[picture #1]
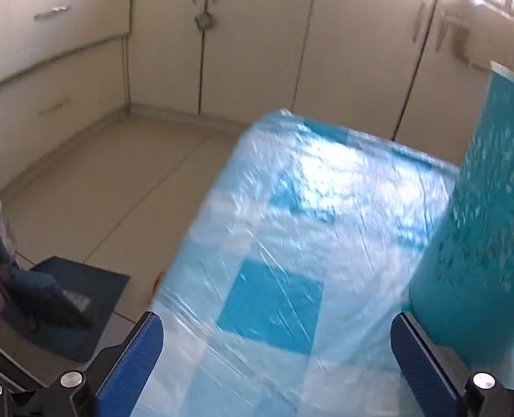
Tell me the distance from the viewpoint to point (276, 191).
Somewhere near 26.0 cm.

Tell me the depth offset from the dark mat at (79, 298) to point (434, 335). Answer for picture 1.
Something like -43.4 cm.

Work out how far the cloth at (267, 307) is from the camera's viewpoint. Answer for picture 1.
The camera is 17.4 cm from the cloth at (267, 307).

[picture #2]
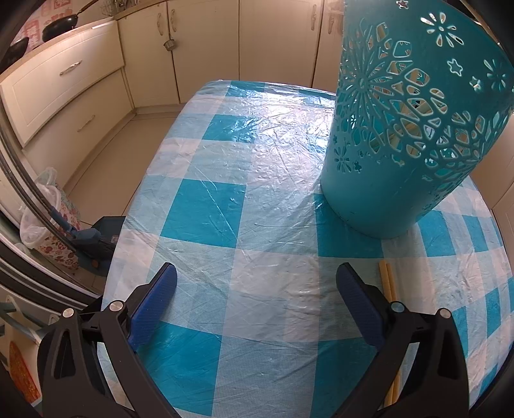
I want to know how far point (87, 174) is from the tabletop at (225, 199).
Best guess: 107.7 cm.

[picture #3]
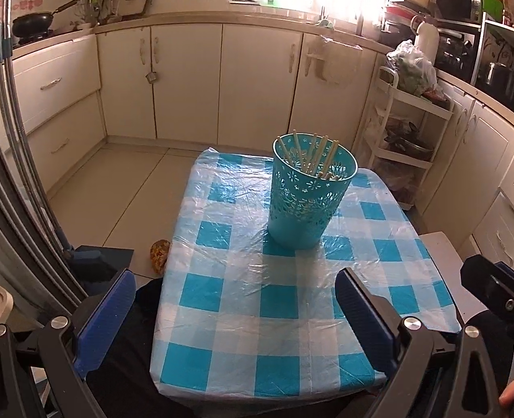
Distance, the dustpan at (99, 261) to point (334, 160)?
That's roughly 60.3 cm.

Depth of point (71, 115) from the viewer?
Approximately 93.2 cm.

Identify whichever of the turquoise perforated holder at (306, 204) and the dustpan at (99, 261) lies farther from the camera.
The dustpan sits farther back.

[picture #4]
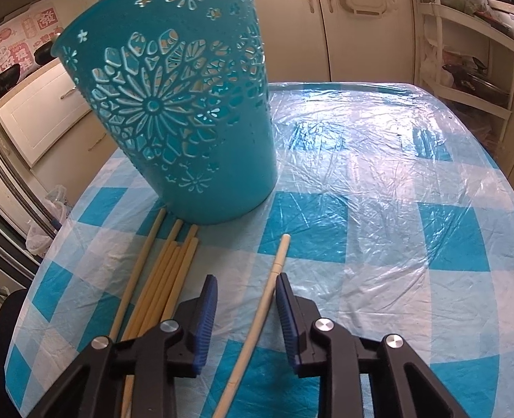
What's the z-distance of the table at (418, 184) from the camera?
15.4 cm, roughly.

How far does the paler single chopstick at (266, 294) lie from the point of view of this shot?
12.5 cm.

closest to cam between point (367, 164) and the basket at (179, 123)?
The basket at (179, 123) is closer to the camera.

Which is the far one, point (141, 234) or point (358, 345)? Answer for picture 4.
Probably point (141, 234).

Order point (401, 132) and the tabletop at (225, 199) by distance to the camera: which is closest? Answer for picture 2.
I'd say point (401, 132).

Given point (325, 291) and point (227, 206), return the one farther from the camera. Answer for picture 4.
My answer is point (227, 206).

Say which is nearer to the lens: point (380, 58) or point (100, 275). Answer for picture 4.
It looks like point (100, 275) is nearer.

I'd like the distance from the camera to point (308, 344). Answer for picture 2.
Roughly 9.1 cm from the viewpoint.

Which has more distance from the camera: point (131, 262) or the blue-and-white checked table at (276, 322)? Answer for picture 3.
Farther: point (131, 262)

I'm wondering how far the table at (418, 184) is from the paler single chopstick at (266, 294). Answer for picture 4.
I get 14.5 cm.

